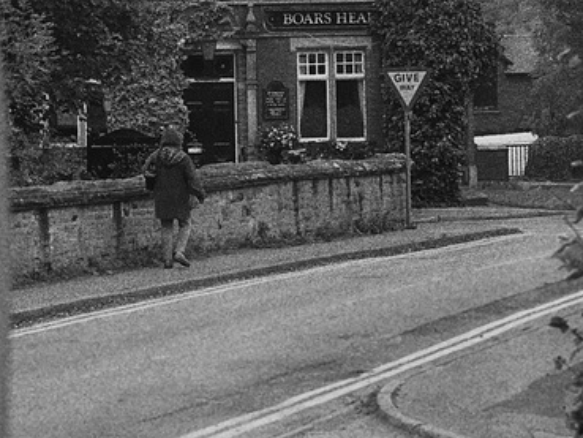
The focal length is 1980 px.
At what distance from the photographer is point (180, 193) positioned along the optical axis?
26.6 m

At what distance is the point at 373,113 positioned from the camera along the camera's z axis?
47270mm

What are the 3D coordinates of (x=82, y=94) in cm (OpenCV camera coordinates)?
(-328, -196, 3116)

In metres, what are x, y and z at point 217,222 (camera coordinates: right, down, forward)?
(-1.12, 0.04, 29.89)

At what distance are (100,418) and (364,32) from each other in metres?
34.4

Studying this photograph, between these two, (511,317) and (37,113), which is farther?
(37,113)

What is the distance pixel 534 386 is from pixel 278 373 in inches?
89.9

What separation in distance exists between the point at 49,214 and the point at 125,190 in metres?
1.94

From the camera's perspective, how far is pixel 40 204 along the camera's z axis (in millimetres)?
24720

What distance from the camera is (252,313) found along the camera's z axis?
21.0 meters

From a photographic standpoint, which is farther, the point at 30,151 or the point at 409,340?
the point at 30,151

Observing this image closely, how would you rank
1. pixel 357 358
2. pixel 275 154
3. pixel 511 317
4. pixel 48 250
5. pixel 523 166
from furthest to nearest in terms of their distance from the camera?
pixel 523 166, pixel 275 154, pixel 48 250, pixel 511 317, pixel 357 358

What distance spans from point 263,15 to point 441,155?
20.4 feet

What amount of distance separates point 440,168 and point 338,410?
1206 inches

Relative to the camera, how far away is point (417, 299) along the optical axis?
72.9 ft

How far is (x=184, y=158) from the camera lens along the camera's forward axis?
26.3 meters

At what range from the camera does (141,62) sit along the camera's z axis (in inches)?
1317

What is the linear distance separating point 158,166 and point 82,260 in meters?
1.61

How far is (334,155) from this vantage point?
46.0m

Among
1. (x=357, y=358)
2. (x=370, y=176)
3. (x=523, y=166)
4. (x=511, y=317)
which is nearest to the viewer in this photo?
(x=357, y=358)

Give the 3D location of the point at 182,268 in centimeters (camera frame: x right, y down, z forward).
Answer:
(-146, 65, 2672)

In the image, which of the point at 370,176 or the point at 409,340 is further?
the point at 370,176

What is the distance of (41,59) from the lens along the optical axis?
86.6ft
